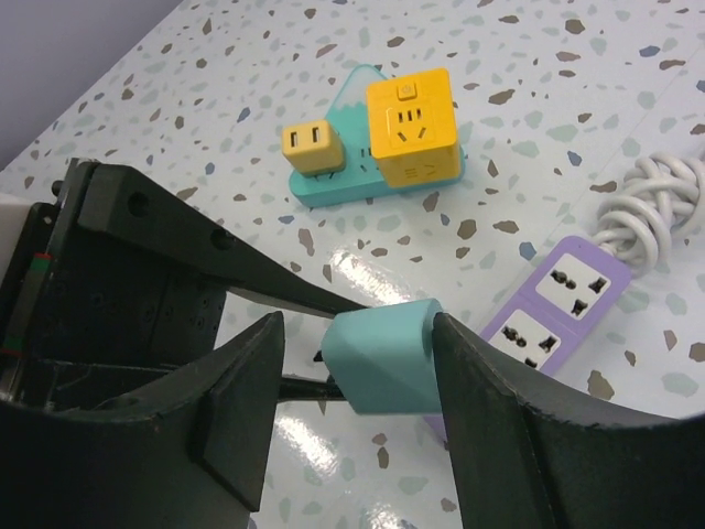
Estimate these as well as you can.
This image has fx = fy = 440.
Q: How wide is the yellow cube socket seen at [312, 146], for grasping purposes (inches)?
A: Roughly 1.8 inches.
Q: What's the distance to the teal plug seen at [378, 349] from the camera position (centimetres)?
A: Roughly 15.2 centimetres.
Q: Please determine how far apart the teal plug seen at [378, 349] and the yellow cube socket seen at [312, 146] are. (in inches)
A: Roughly 8.6 inches.
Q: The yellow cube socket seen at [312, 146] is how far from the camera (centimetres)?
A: Roughly 32.7 centimetres.
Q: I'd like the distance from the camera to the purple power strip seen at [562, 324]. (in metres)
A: Roughly 0.269 metres.
